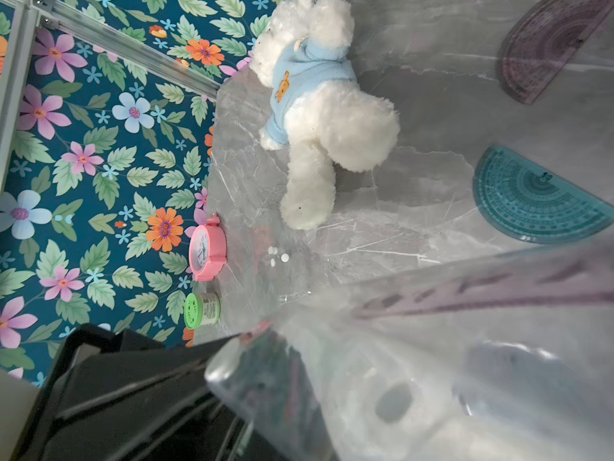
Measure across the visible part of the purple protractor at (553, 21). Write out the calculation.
True span ≈ 5.3 cm
Edges: (535, 6), (581, 45)
Span in the image = √((581 - 535)² + (45 - 6)²) = 60 px
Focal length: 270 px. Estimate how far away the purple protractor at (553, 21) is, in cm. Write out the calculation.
Depth = focal length × true span / span in the image = 270 × 5.3 / 60 = 23.9 cm
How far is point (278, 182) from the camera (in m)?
0.483
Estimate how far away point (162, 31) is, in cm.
59.2
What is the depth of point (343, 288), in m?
0.354
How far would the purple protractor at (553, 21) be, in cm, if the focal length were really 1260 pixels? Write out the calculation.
Depth = focal length × true span / span in the image = 1260 × 5.3 / 60 = 111.3 cm
